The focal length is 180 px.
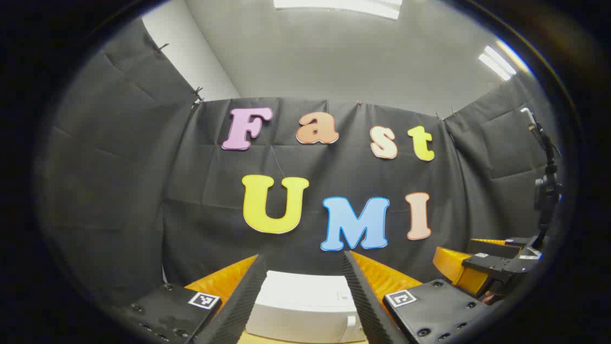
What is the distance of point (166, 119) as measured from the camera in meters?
0.80

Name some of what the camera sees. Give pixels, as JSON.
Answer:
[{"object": "white microwave oven", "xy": [303, 310]}]

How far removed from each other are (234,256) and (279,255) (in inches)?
9.19

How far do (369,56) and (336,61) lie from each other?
48.9 centimetres

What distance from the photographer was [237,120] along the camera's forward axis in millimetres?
1061

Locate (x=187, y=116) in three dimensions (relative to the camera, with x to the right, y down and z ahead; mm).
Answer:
(-854, -461, 989)

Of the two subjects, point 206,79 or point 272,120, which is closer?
point 272,120

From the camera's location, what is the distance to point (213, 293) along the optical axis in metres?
0.07

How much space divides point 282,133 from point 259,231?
655mm

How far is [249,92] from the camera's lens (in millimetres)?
2873

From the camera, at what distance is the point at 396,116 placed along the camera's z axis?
3.730 ft

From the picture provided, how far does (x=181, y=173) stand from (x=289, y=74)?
2384 mm

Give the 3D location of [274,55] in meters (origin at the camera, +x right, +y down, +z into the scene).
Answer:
(-0.458, -2.001, 2.038)

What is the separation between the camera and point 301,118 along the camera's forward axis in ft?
3.56

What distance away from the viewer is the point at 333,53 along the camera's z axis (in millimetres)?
1861

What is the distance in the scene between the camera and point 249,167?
932mm

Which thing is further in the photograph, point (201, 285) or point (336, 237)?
point (336, 237)

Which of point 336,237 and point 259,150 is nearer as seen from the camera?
point 336,237
